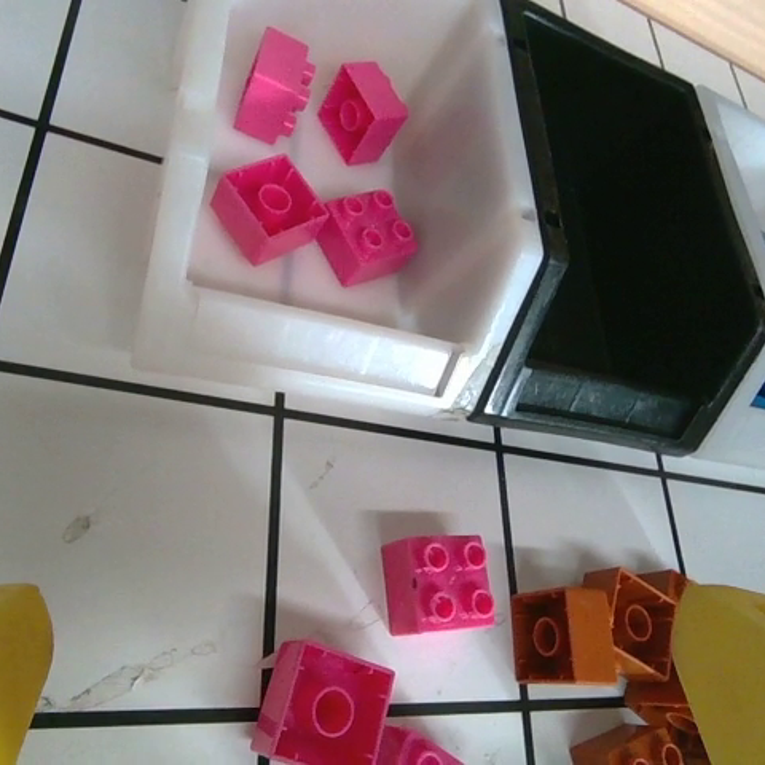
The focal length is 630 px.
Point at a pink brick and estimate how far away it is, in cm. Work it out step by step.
Pixel: (365, 239)
Edge pixels: (322, 248), (409, 223)
Span in the image = sqrt((409 - 322)^2 + (248 - 223)^2) = 91 px
True span ≈ 3.8 cm
Depth = focal length * true span / span in the image = 630 * 3.8 / 91 = 26.3 cm
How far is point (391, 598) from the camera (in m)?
0.221
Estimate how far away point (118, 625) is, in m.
0.185
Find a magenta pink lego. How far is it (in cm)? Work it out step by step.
Pixel: (362, 112)
Edge pixels: (338, 74), (385, 150)
Span in the image = sqrt((385 - 338)^2 + (150 - 74)^2) = 89 px
True span ≈ 3.9 cm
Depth = focal length * true span / span in the image = 630 * 3.9 / 89 = 27.6 cm
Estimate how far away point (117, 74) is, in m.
0.261
